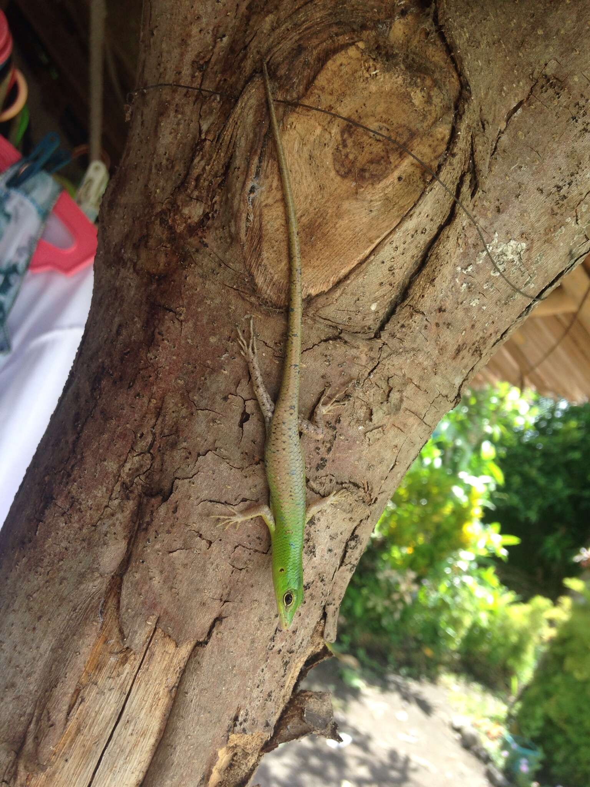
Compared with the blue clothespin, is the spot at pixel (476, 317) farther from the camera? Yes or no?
no

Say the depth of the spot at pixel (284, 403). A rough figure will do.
556 mm

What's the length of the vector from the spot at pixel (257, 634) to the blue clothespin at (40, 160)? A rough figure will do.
499 mm

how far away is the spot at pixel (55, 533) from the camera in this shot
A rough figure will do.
519 mm

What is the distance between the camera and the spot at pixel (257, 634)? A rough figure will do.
534 mm

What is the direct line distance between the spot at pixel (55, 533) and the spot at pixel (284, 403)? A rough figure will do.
183 mm

